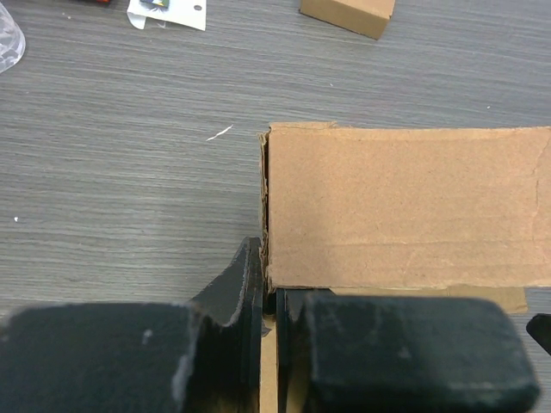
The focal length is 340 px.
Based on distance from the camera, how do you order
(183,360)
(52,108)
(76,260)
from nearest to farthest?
(183,360), (76,260), (52,108)

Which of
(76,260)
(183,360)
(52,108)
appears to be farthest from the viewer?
(52,108)

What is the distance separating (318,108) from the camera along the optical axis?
29.5 centimetres

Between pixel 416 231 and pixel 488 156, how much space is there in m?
0.039

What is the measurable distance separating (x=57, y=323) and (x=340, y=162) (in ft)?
0.296

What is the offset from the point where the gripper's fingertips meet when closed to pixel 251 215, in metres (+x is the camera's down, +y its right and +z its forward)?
(-0.013, -0.015, 0.108)

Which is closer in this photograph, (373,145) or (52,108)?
(373,145)

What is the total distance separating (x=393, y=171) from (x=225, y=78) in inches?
8.99

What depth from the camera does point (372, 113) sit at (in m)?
0.301

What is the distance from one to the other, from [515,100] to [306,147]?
1.056 ft

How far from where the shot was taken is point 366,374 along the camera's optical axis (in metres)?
0.030

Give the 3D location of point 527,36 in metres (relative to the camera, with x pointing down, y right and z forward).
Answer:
(-0.183, 0.268, 0.357)

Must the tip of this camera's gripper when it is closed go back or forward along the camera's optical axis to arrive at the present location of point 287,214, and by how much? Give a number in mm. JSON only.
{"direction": "back", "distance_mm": 49}

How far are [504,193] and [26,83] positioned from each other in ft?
1.092

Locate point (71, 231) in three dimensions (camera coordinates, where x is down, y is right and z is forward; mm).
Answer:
(17, -145, 237)

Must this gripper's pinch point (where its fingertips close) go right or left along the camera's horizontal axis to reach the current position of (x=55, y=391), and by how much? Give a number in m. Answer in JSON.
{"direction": "left", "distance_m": 0.016}

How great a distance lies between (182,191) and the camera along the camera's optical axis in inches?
10.09

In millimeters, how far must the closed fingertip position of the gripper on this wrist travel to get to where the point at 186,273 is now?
110

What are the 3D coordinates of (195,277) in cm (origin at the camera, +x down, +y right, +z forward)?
(4.9, -5.7, 23.7)

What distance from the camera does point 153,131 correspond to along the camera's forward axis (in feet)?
0.884

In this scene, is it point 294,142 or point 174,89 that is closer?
point 294,142

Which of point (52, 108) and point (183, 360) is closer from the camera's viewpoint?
point (183, 360)

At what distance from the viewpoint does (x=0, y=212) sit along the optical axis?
9.27 inches

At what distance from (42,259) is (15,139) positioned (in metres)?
0.098

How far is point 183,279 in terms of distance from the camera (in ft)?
0.774

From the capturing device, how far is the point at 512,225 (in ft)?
0.319

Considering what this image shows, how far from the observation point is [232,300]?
0.274 ft
